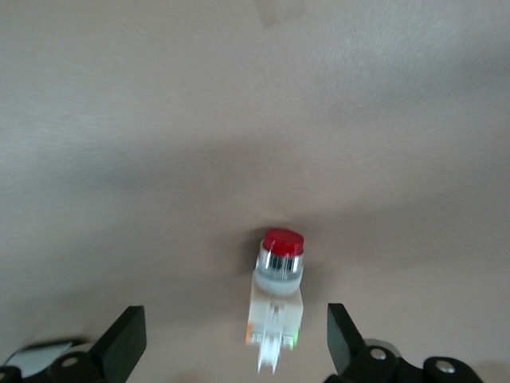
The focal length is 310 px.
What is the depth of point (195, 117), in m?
0.176
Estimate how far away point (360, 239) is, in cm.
19.5
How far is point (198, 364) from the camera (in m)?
0.225
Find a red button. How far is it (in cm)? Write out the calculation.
Position in the image: (277, 299)
Endpoints: (250, 297), (302, 303)
Span in pixels = sqrt((302 - 250)**2 + (303 - 297)**2) = 52 px
Real span ~ 3.0 cm
Depth = focal length * real span / span in pixels = 310 * 3.0 / 52 = 17.9 cm
